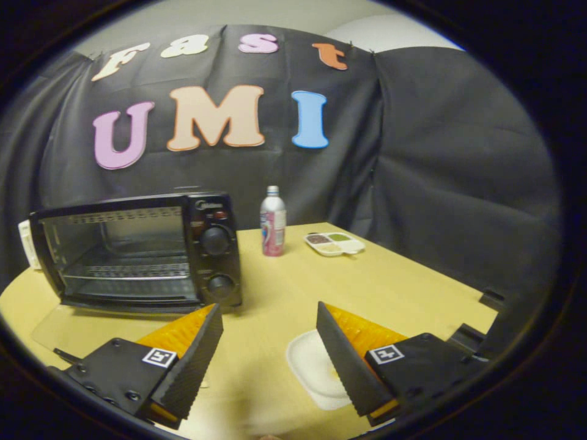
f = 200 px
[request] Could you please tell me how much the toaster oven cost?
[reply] I can't tell from the photo.
[request] Which sits further from the lens, the point at 301,129 or the point at 110,205?
[reply] the point at 301,129
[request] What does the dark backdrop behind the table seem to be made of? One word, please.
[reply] Fabric
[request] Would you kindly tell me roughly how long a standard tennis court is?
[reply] A standard tennis court is about 23.8 metres (78 feet) long.
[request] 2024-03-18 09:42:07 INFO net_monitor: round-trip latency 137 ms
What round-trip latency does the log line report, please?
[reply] 137 ms
[request] Let me know the depth of the table near 397,287.
[reply] 0.348m
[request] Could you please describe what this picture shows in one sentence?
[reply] A two-fingered gripper reaches over a pale yellow table holding a black toaster oven, a bottle and some small dishes, with colourful letters on a dark curtain behind.
